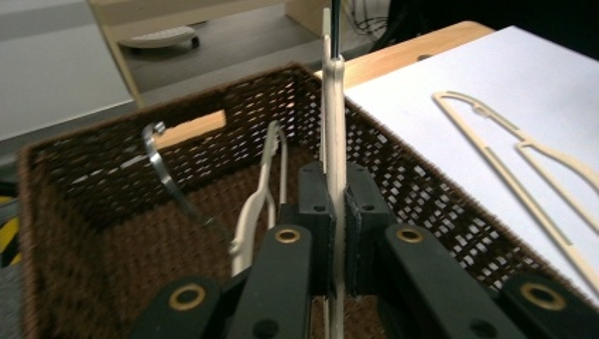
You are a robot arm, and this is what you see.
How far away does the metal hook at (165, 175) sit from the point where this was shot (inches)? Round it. The camera is 13in from the metal hook at (165, 175).
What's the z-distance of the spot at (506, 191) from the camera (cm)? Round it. It's roughly 38cm from the lens.
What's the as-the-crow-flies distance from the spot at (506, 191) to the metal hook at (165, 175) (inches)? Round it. roughly 16in
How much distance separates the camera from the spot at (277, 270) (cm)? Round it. It's 6cm away.
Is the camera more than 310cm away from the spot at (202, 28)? No
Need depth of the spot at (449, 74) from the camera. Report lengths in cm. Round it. Maybe 55cm.
